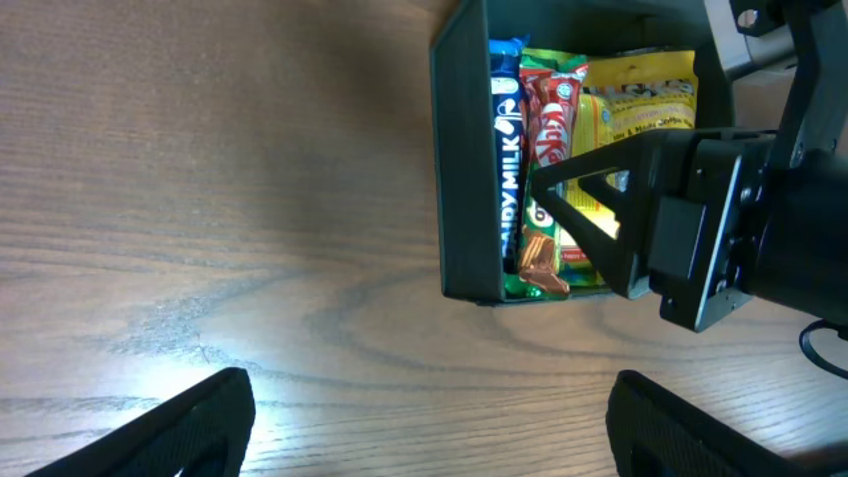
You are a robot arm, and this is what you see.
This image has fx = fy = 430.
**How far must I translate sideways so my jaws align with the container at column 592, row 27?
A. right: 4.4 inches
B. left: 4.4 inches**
A. right: 4.4 inches

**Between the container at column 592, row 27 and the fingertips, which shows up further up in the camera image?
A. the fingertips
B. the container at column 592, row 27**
B. the container at column 592, row 27

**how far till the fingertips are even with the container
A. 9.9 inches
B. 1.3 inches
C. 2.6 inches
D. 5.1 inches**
A. 9.9 inches

